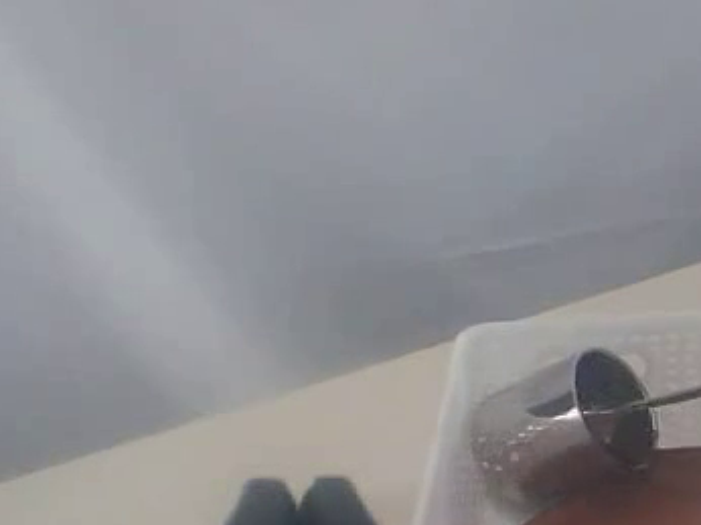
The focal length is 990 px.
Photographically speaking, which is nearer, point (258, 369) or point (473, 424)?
point (473, 424)

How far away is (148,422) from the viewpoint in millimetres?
1007

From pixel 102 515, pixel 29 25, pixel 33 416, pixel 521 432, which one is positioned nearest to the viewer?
pixel 521 432

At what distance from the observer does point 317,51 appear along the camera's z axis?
0.910 m

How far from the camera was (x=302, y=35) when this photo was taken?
35.45 inches

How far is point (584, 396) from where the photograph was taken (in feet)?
1.743

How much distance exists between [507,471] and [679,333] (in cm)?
12.1

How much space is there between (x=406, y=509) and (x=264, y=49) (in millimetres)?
473

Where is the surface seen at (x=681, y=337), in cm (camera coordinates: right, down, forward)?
(18.0, 4.1, 55.4)

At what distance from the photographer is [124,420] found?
1.002 meters

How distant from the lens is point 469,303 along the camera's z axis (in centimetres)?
105.9

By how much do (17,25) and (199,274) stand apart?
11.23 inches

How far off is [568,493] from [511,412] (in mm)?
51

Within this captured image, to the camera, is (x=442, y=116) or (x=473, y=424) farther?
(x=442, y=116)

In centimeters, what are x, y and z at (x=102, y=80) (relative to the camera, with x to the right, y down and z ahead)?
(-21.8, -16.0, 87.6)

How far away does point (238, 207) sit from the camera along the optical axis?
37.83 inches

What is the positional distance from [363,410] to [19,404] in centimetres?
44.4

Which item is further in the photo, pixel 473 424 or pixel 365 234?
pixel 365 234

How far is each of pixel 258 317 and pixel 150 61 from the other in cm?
28.1

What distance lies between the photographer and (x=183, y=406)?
3.306 feet

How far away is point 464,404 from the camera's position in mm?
548

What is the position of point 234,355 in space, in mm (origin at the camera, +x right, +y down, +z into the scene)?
(-120, 96, 1018)

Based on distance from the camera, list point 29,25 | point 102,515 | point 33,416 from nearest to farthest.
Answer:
point 102,515 → point 29,25 → point 33,416
